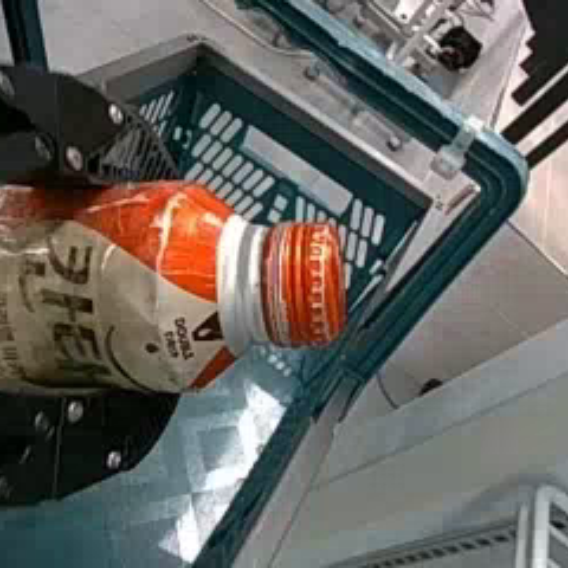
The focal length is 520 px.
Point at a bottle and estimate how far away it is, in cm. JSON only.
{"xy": [114, 287], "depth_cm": 14.1}
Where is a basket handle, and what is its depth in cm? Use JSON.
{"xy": [384, 86], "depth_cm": 15.4}
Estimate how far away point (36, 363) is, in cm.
15.0
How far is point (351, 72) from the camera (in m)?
0.157
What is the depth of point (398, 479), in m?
0.333
